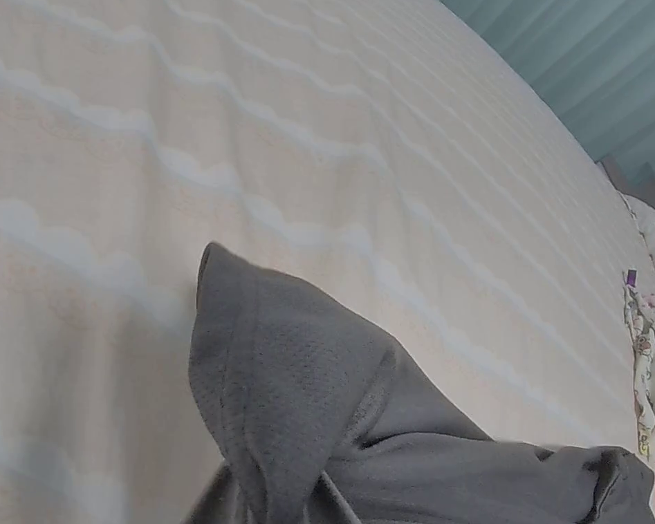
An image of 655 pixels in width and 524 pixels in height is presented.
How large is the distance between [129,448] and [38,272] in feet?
0.247

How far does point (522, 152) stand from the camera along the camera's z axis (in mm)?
551

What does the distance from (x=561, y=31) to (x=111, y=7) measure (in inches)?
62.71

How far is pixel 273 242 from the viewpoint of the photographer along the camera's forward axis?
0.589 feet

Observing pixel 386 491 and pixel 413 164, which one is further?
pixel 413 164

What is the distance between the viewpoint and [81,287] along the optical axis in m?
0.117

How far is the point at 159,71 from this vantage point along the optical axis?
18.9 centimetres

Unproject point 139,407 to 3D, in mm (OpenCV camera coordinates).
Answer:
(-67, 53, 112)

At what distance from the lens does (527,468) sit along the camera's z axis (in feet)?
0.725

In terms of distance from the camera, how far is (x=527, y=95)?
911mm

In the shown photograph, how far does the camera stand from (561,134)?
3.141 feet

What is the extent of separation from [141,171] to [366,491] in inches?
7.44

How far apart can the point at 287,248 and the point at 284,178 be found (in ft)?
0.154

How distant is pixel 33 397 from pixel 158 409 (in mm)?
45

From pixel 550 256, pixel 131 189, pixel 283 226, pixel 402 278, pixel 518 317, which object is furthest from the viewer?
pixel 550 256

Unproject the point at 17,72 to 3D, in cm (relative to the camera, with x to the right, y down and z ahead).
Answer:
(-15.9, -10.5, 13.4)

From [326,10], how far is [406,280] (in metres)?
0.345

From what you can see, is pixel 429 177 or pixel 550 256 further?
pixel 550 256

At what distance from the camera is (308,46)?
0.995 ft

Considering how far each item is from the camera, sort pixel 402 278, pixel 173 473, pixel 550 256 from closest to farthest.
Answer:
1. pixel 173 473
2. pixel 402 278
3. pixel 550 256

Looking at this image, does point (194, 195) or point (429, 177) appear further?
point (429, 177)

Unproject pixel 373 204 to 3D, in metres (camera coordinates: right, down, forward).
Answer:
(0.032, -0.039, 0.243)

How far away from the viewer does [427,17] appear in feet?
2.205
